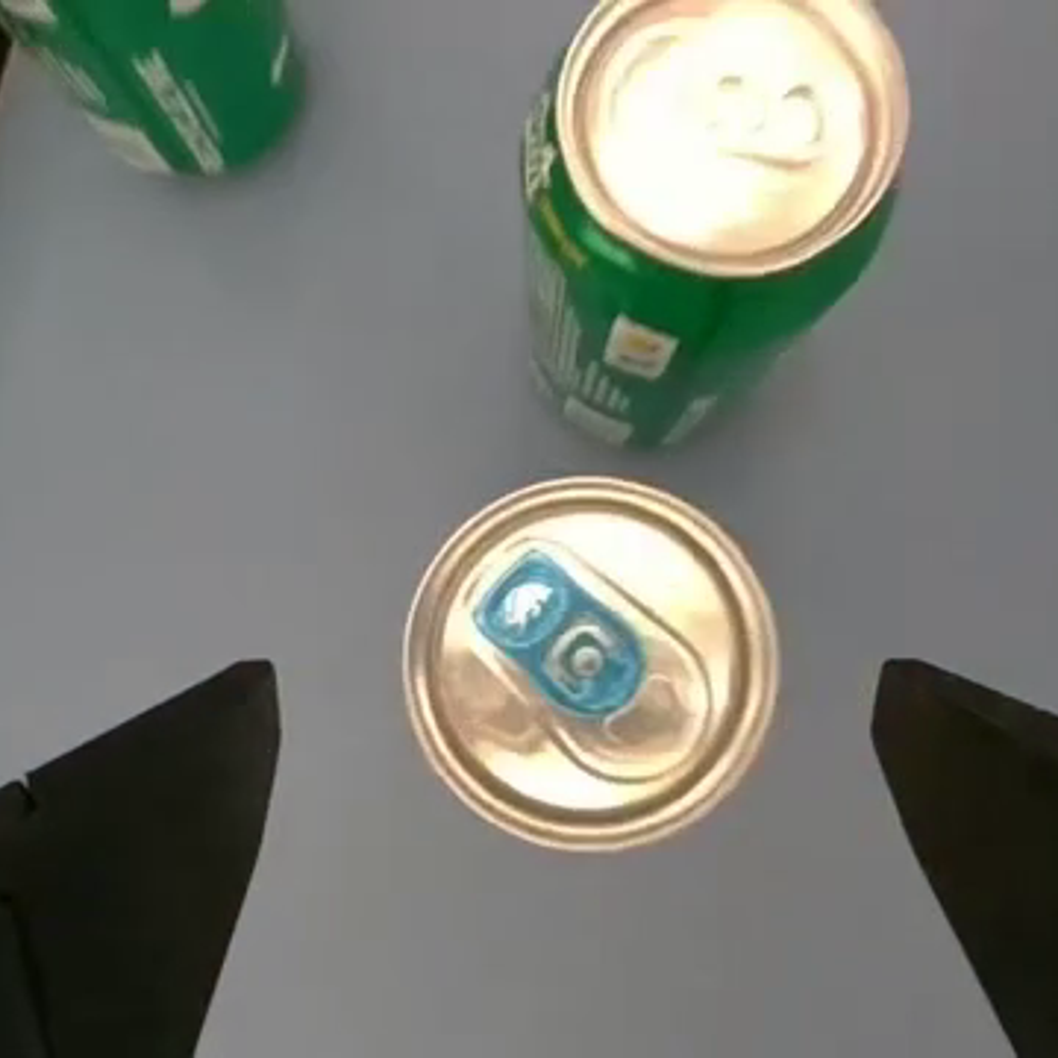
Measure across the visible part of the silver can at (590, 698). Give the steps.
True span ~ 5.3 cm
Opposite edges: (590, 480), (590, 847)
Span in pixels = 847 - 480 = 367 px
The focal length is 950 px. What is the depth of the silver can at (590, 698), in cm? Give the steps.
Depth = focal length * true span / span in pixels = 950 * 5.3 / 367 = 13.7 cm
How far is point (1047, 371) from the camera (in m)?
0.276
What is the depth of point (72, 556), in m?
0.279
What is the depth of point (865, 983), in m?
0.260
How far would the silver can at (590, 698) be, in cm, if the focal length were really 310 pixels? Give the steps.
Depth = focal length * true span / span in pixels = 310 * 5.3 / 367 = 4.5 cm
